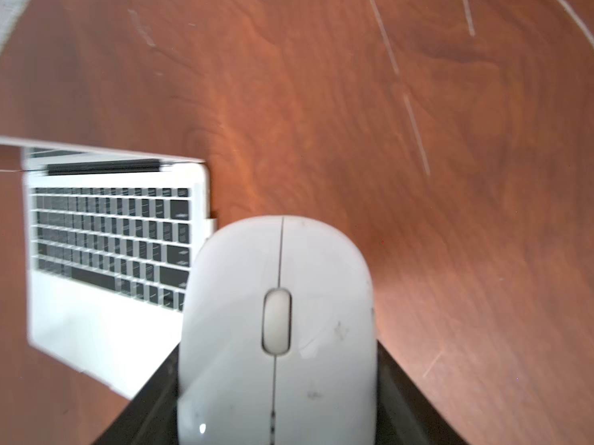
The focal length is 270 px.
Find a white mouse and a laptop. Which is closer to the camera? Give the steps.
White mouse: pixel (279, 346), depth ≈ 7.8 cm
Laptop: pixel (118, 224), depth ≈ 27.5 cm
Comparison: 7.8 < 27.5
Answer: white mouse
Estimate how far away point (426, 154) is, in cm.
15.7
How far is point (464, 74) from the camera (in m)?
0.148
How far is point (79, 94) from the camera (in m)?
0.316
